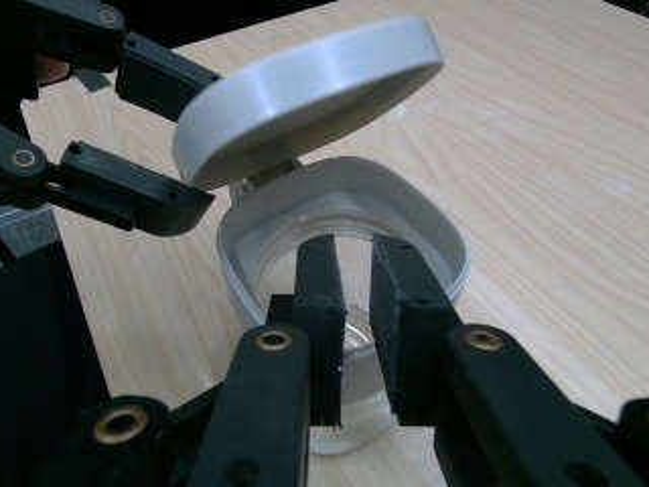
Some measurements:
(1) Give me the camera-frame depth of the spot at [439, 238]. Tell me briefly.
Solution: Roughly 6 inches from the viewpoint.
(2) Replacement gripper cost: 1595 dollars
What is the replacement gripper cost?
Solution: 1595 dollars
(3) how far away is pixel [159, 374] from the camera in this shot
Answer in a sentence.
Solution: The depth is 9 inches.
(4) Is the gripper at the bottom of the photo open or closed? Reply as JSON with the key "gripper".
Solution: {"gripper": "open"}
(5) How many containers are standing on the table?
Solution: One
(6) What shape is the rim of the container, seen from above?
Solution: A square with rounded corners
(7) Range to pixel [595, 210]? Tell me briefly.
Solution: 12 inches.
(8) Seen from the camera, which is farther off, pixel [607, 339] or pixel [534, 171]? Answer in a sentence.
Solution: Pixel [534, 171] is deeper.
